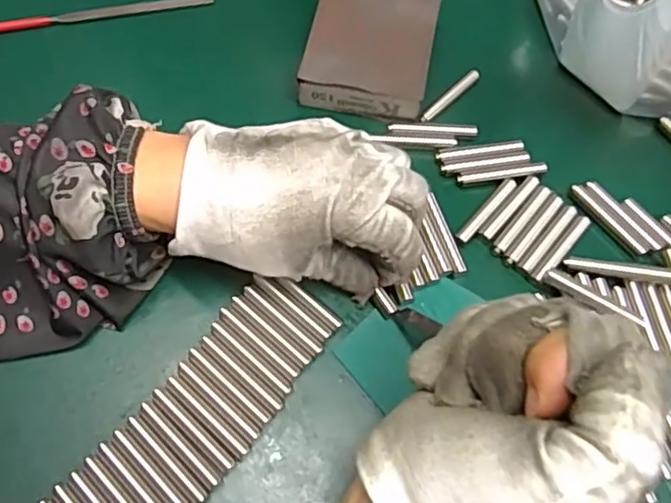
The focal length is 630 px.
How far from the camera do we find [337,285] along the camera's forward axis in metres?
0.299

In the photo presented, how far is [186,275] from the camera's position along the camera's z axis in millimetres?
311

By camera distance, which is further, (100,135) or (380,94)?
(380,94)

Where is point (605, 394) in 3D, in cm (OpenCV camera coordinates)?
(6.8, 3.6, 16.5)

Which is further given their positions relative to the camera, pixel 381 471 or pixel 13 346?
pixel 13 346

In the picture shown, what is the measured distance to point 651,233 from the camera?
0.335 metres

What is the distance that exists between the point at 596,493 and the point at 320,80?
252 mm

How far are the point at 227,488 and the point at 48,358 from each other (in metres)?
0.104

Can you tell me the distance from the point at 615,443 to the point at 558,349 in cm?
3.4

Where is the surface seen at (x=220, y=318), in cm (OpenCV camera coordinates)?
(-5.5, 3.2, 29.6)

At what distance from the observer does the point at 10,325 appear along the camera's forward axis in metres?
0.286

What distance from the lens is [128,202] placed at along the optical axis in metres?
0.258

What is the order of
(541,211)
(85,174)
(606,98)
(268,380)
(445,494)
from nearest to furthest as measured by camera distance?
(445,494), (85,174), (268,380), (541,211), (606,98)

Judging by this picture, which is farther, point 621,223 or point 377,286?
point 621,223

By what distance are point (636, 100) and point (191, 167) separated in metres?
0.262

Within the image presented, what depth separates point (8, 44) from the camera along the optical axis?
1.464ft

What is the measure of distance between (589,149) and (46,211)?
12.04 inches

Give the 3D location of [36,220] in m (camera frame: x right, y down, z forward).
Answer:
(-0.122, -0.013, 0.251)

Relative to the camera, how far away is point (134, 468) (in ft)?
0.869

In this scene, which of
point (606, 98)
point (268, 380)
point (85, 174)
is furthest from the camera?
point (606, 98)

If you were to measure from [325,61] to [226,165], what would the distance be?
4.48 inches

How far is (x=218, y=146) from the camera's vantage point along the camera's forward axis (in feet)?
0.885

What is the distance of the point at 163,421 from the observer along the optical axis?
27.3cm
